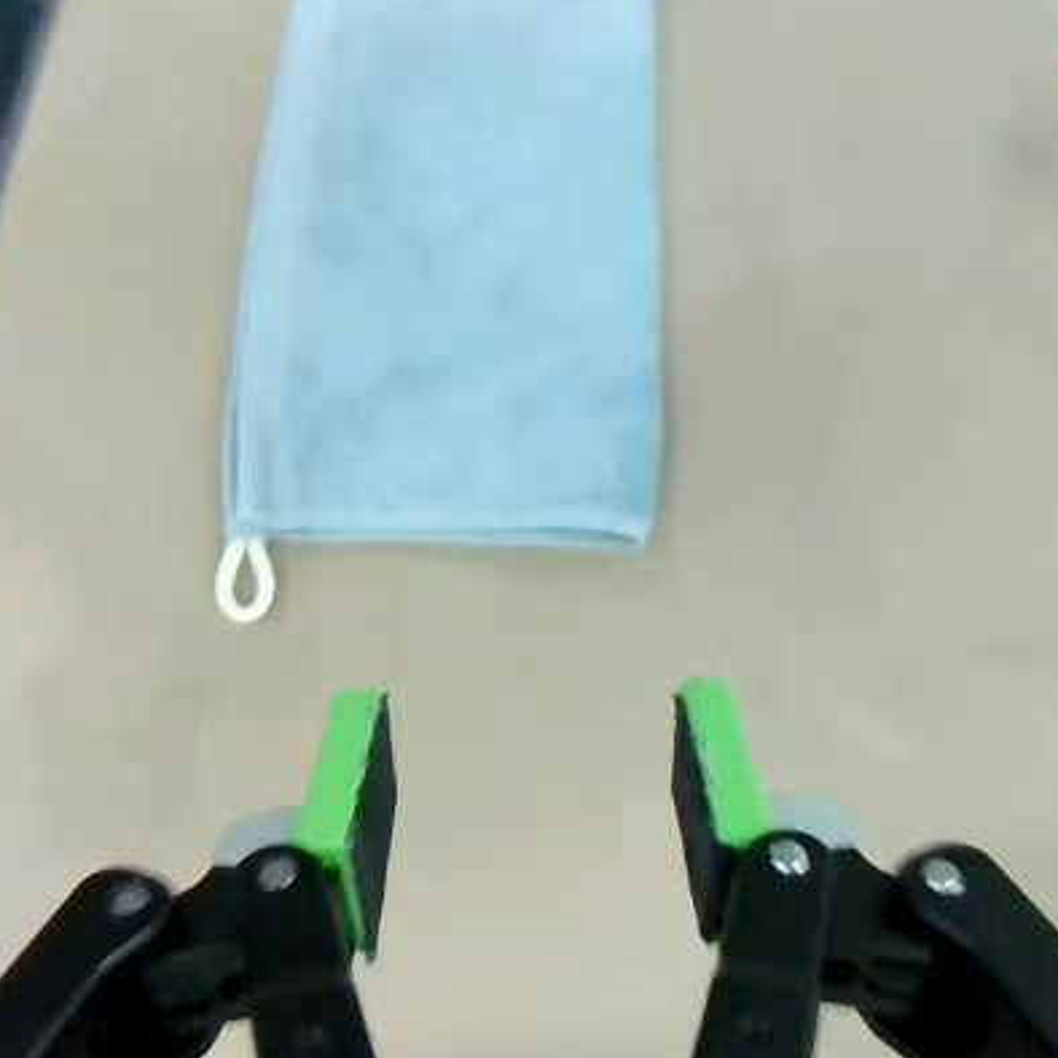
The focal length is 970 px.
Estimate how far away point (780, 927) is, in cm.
9.0
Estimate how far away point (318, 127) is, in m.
0.41
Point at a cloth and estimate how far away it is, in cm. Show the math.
Pixel: (449, 361)
Endpoints: (247, 239), (658, 258)
Span in the image = √((658 − 247)² + (258 − 239)²) = 411 px
Actual span ≈ 18.1 cm
Distance from the camera = focal length × actual span ÷ span in the image = 970 × 18.1 ÷ 411 = 42.7 cm
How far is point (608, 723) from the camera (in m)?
0.38
